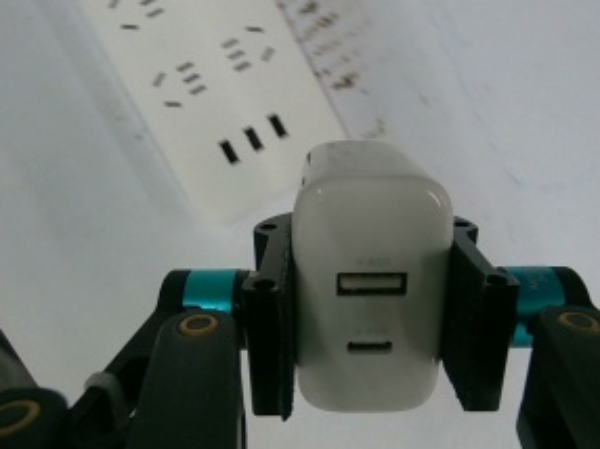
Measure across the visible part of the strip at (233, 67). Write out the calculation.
True span ≈ 8.5 cm
Edge pixels: (142, 119), (290, 35)
Span in the image = √((290 − 142)² + (119 − 35)²) = 170 px
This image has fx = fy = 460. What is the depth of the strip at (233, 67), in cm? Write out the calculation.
Distance = focal length × true span ÷ span in the image = 460 × 8.5 ÷ 170 = 23.0 cm
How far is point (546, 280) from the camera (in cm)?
9.1
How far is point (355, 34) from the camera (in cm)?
26.0
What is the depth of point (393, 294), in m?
0.096
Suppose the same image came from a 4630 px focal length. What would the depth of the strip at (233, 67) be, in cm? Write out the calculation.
Distance = focal length × true span ÷ span in the image = 4630 × 8.5 ÷ 170 = 231.5 cm
